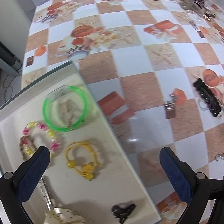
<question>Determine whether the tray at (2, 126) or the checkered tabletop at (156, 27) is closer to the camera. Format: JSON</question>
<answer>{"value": "tray"}</answer>
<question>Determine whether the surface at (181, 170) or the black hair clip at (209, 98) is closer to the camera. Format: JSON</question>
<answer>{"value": "surface at (181, 170)"}</answer>
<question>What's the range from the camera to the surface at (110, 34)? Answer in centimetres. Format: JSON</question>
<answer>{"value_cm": 25.0}</answer>
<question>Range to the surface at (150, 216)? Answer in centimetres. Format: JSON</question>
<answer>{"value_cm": 16.4}</answer>
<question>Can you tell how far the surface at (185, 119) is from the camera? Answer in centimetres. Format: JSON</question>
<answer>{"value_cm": 20.8}</answer>
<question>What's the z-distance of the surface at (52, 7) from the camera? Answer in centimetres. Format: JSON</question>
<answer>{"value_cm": 28.5}</answer>
